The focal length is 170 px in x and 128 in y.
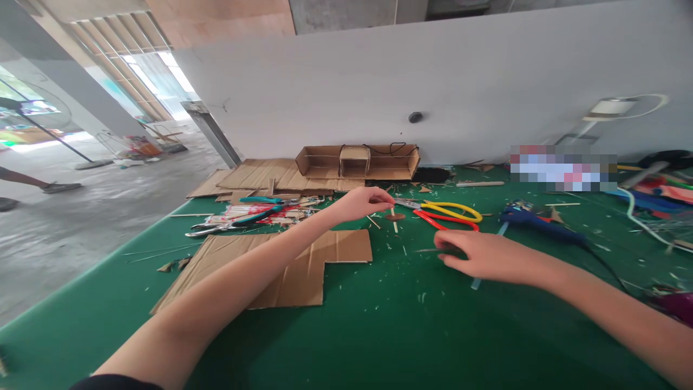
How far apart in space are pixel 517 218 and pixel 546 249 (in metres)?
0.075

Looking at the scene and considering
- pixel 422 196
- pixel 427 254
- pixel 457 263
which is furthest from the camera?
pixel 422 196

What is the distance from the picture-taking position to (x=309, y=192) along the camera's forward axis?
18.48 inches

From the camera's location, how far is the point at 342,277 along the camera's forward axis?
26.9cm

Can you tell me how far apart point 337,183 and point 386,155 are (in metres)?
0.165

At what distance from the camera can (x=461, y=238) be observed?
247 millimetres

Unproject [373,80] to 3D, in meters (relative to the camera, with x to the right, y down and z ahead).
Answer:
(0.095, -0.496, 0.553)

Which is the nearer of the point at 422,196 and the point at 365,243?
the point at 365,243

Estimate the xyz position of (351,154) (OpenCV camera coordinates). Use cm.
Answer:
(1.7, -13.7, 42.9)

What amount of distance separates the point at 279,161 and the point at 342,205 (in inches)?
16.47

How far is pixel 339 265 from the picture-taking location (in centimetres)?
28.7

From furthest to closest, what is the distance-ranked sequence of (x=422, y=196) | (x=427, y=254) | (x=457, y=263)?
(x=422, y=196)
(x=427, y=254)
(x=457, y=263)

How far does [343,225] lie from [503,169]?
55.4 centimetres

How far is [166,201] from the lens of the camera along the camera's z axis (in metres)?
1.896

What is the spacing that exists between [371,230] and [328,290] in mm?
156

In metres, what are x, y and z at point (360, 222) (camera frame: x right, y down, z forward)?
(0.034, 0.079, 0.376)

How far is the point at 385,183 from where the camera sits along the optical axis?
49.9 cm

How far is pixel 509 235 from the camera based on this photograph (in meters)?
0.310

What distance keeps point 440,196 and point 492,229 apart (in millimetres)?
140

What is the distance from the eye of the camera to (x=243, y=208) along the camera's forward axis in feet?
1.428

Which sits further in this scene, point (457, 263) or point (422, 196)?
point (422, 196)

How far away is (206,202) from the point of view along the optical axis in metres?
0.476
